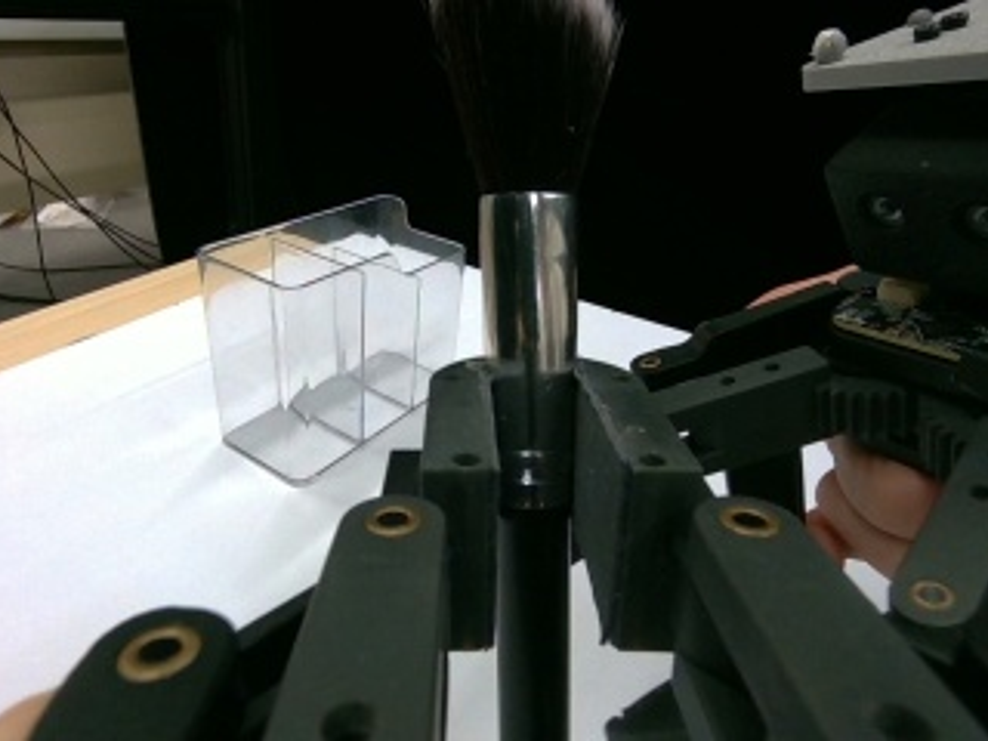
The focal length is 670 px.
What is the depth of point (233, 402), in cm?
31.3
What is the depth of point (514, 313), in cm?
8.7
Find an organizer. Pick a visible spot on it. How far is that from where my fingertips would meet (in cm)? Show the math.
Where the fingertips would meet: pixel (532, 414), depth ~ 11.4 cm
Organizer: pixel (331, 288), depth ~ 27.9 cm
Forward = object depth - fingertip depth = 27.9 - 11.4 = 16.5 cm
Right of the fingertips ~ -6.9 cm
Down from the fingertips ~ -4.2 cm
Distance = sqrt(forward**2 + right**2 + down**2) = sqrt(16.5**2 + (-6.9)**2 + (-4.2)**2) = 18.4 cm
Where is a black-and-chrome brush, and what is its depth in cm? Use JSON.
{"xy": [526, 50], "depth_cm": 7.9}
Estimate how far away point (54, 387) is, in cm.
36.0
